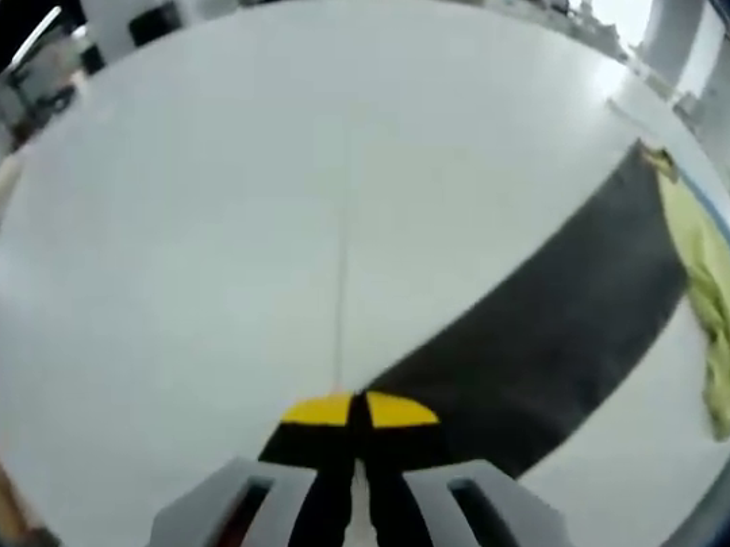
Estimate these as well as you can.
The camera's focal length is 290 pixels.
Prompt: Given the surface at (x=446, y=155) and the surface at (x=569, y=338), return the one farther from the camera.
Response: The surface at (x=446, y=155).

Prompt: I'm checking: the surface at (x=573, y=95) further than 20 centimeters from the camera?
Response: Yes.

Prompt: Farther one, the surface at (x=426, y=183) or the surface at (x=513, y=273)?
Response: The surface at (x=426, y=183).

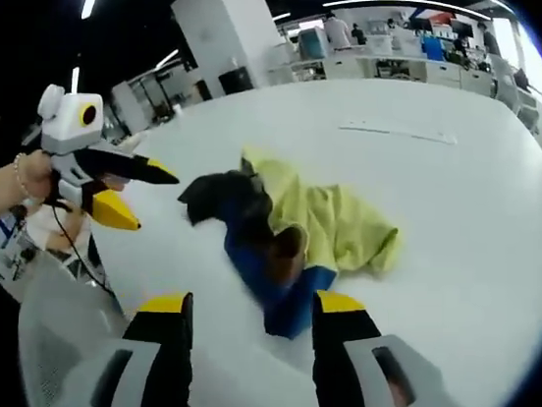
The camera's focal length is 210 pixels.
Prompt: Given the surface at (x=92, y=191) and the surface at (x=396, y=112), return the one farther from the camera.
Response: The surface at (x=396, y=112).

Prompt: I'm checking: the surface at (x=422, y=181) further than 60 centimeters from the camera?
Response: No.

Prompt: Farther one, the surface at (x=199, y=39) or the surface at (x=265, y=126)?
Response: The surface at (x=199, y=39).

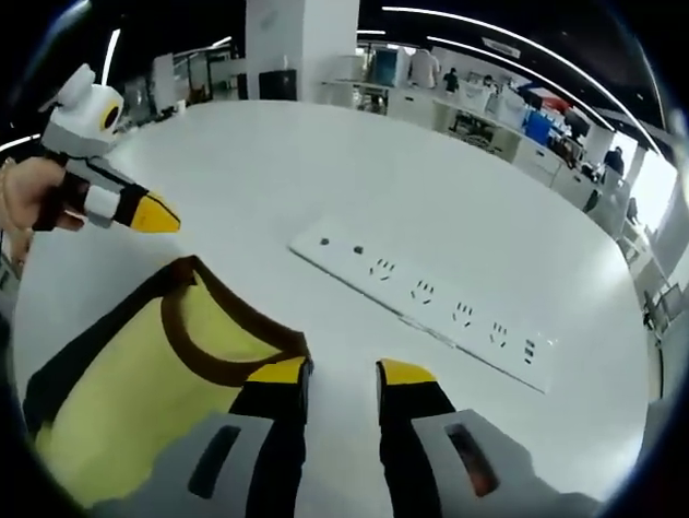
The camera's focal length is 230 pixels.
Prompt: Given the surface at (x=178, y=393) and the surface at (x=200, y=154), return the one farther from the camera.
Response: The surface at (x=200, y=154).

Prompt: I'm checking: the surface at (x=323, y=352) further than 33 centimeters from the camera?
Response: No.

Prompt: Farther one, the surface at (x=147, y=235) or the surface at (x=368, y=391)?
Response: The surface at (x=147, y=235).

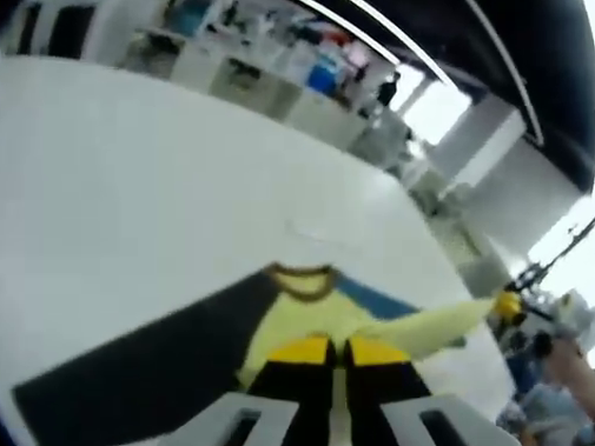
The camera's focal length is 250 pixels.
Prompt: Given the surface at (x=173, y=46) and the surface at (x=396, y=221), return the one farther from the camera.
Response: The surface at (x=173, y=46).

Prompt: I'm checking: the surface at (x=489, y=135) further than 200 centimeters from the camera?
Response: Yes.

Prompt: Farther one, the surface at (x=262, y=315) or the surface at (x=427, y=91)?
Response: The surface at (x=427, y=91).

